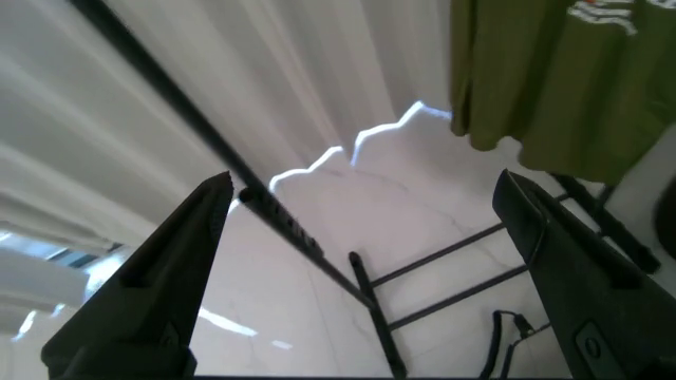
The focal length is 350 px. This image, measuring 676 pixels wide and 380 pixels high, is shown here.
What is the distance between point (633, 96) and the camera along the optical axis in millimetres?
504

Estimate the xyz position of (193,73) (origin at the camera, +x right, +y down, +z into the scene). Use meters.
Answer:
(-0.411, -0.343, 0.997)

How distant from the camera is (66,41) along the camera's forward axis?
82.0 centimetres

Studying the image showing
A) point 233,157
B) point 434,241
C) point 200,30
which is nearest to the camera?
point 233,157

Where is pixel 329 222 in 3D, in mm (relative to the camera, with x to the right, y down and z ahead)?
(-23, 115, 1280)

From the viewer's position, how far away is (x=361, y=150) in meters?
1.403

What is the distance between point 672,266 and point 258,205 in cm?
105.9

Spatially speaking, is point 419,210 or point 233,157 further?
point 419,210

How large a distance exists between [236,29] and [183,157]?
503 mm

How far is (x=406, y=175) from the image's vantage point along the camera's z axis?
1277 mm

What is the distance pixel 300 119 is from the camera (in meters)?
1.259

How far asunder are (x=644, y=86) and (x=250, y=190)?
1.895 ft

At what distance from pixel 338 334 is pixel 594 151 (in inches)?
32.17

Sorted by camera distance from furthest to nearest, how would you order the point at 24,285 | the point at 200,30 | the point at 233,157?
the point at 24,285, the point at 200,30, the point at 233,157

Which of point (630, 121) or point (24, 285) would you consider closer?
point (630, 121)

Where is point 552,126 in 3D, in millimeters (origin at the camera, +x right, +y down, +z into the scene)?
(392, -117, 614)

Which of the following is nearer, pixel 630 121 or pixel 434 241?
pixel 630 121

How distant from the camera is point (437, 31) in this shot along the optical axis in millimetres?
1075

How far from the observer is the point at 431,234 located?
3.705 feet

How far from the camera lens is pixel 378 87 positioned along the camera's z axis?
1251 millimetres

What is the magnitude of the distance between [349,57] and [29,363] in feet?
5.624

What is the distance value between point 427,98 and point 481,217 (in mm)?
523

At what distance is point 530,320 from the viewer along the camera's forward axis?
3.007 ft
